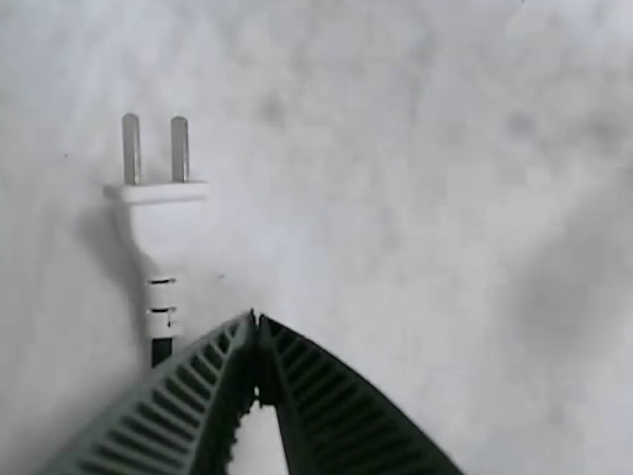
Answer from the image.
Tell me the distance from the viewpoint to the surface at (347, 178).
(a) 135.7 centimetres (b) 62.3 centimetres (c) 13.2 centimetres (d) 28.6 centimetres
c
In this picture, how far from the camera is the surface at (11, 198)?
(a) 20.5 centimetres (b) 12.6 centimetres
b
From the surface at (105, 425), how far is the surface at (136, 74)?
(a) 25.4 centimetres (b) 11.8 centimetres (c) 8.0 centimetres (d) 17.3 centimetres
c
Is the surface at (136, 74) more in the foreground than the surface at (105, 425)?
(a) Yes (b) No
b
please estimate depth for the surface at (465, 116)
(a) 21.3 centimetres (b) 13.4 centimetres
b
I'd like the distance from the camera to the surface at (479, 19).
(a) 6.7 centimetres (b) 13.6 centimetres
b
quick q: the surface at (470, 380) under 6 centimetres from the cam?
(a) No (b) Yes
a
